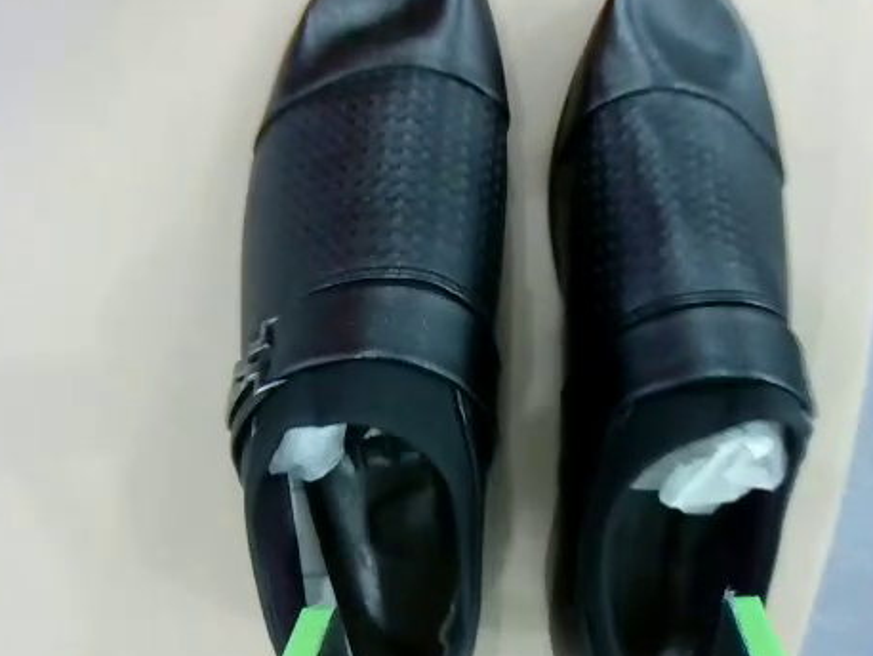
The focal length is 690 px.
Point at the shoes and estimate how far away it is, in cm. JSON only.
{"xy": [372, 330], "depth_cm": 16.1}
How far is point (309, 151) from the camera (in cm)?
19.0
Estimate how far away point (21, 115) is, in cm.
20.7
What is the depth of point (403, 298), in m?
0.166
